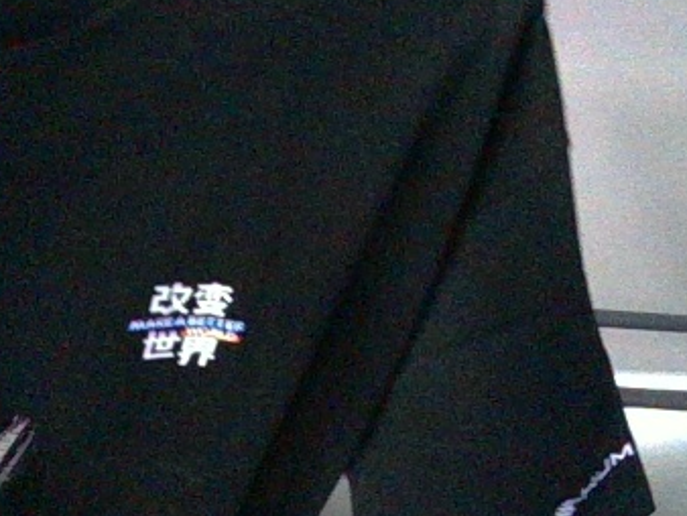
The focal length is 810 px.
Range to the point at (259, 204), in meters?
0.286
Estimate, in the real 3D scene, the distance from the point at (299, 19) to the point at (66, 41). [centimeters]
7.2
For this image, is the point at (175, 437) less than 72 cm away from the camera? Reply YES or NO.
YES
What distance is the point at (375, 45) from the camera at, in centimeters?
26.8
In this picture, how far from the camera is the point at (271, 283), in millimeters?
302
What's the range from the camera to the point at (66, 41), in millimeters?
240
